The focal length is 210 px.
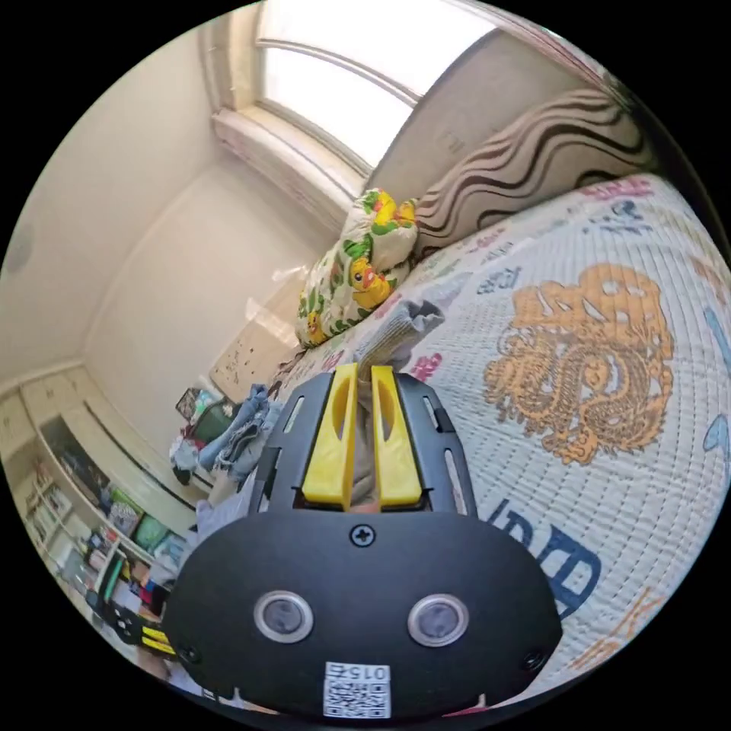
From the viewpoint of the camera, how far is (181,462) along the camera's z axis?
1.677 m

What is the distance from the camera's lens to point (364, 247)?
895 millimetres

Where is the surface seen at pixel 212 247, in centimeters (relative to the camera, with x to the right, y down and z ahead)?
(-188.7, -150.7, 204.5)

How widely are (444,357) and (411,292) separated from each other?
0.451 metres

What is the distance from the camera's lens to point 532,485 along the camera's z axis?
0.354 ft

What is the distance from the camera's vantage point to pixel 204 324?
2188mm

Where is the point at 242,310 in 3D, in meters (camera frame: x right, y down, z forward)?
(-1.451, -0.684, 2.292)

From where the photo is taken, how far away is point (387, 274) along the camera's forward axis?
981mm

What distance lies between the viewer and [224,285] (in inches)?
86.00

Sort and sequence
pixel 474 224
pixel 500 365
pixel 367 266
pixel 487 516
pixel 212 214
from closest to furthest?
pixel 487 516, pixel 500 365, pixel 474 224, pixel 367 266, pixel 212 214

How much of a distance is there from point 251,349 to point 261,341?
0.158m

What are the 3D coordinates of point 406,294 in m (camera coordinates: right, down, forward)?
(0.154, -0.253, 0.711)

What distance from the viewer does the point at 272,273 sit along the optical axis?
2.319 metres

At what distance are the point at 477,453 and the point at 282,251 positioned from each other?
2822 mm

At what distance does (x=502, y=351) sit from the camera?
211mm

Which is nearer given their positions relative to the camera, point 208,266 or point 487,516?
point 487,516

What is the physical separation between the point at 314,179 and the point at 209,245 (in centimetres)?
165.0

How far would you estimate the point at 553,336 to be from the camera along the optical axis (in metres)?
0.162

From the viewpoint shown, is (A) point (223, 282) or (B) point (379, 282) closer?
(B) point (379, 282)

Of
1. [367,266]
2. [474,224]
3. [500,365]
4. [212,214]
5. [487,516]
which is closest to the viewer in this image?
[487,516]

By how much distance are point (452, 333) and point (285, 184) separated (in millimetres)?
2473

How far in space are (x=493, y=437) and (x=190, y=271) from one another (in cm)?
321.1

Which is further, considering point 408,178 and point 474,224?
point 408,178
